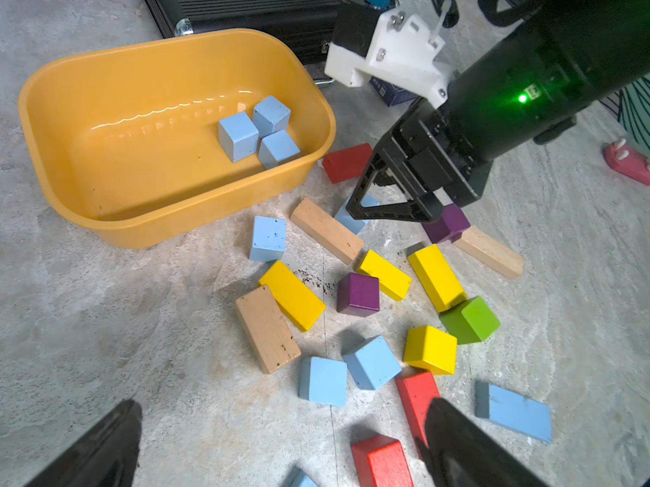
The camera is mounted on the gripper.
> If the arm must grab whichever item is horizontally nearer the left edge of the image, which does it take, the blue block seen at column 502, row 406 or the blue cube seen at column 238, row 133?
the blue cube
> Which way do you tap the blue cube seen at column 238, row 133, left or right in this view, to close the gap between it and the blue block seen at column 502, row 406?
right
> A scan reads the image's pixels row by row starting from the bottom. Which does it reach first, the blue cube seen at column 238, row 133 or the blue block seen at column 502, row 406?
the blue block
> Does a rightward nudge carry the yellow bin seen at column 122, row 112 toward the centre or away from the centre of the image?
toward the centre
